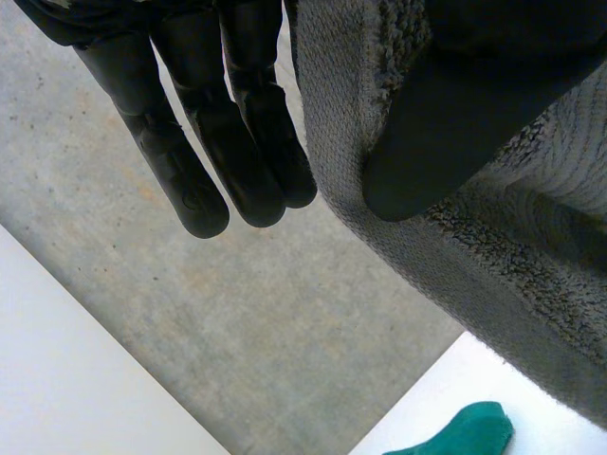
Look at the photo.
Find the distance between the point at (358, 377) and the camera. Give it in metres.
Looks like 0.674 m.
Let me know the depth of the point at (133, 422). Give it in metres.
0.531 m.
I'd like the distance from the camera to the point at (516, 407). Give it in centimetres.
Roughly 45.1 cm from the viewpoint.
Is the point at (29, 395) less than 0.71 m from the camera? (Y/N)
Y.
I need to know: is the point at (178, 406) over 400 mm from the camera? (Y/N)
Y.
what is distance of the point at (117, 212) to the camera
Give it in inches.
I'd estimate 26.1 in.
